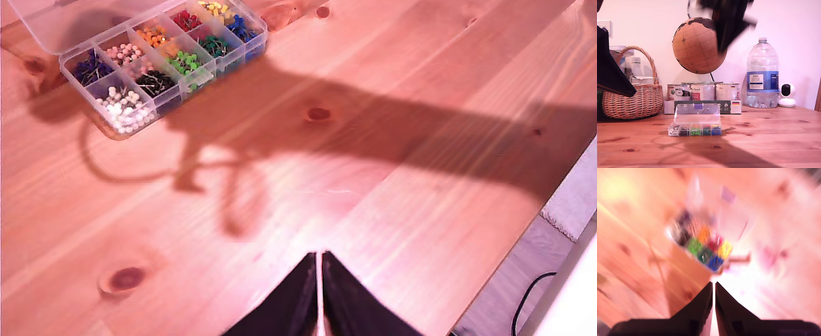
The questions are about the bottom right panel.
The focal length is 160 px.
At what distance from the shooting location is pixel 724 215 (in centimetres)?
31.6

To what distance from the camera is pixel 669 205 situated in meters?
0.32

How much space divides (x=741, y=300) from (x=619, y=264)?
9.95 inches

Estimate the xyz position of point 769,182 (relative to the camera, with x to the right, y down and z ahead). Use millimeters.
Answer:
(117, -134, 311)

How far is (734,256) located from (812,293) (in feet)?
0.54

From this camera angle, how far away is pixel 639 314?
322mm

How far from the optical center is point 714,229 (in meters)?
0.31

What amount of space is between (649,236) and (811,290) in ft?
1.09

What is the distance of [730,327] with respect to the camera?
0.07m

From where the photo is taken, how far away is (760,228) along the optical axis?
313 millimetres

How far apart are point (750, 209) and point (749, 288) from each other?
155 mm

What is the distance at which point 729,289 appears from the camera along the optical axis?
315 mm

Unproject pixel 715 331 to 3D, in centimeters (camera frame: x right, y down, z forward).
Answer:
(1.2, 15.4, 31.4)

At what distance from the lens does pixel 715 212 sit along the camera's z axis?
1.039 ft

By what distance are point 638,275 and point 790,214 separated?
0.32 metres

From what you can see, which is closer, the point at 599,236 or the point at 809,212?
the point at 809,212

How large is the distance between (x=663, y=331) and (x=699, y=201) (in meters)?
0.29

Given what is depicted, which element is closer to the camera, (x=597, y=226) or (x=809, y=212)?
(x=809, y=212)

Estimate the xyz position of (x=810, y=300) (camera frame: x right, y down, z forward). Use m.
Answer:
(0.194, 0.093, 0.306)

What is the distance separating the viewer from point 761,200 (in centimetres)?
31.3
